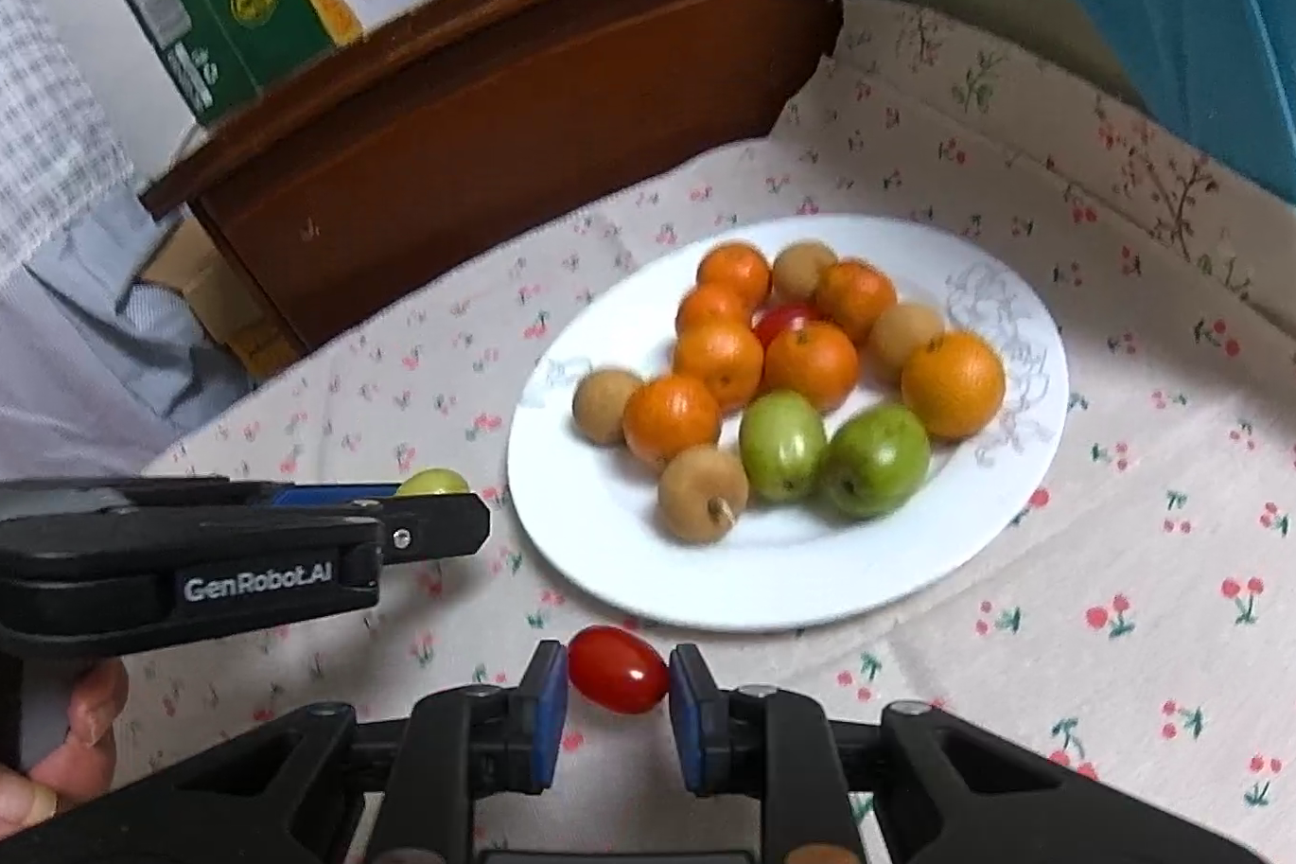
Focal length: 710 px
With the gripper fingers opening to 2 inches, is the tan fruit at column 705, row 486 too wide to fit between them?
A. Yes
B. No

B

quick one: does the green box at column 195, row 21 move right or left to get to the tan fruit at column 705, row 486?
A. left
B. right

B

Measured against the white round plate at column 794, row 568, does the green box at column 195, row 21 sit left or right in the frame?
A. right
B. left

B

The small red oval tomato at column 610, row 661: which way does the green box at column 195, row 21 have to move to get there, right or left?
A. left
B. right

B

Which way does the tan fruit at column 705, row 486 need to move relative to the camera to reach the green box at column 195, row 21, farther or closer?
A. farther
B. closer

A

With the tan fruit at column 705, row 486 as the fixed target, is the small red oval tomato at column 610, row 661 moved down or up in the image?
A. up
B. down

A

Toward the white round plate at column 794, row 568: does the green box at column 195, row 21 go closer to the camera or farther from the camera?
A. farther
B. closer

B

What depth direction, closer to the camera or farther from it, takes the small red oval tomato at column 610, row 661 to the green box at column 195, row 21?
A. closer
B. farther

B

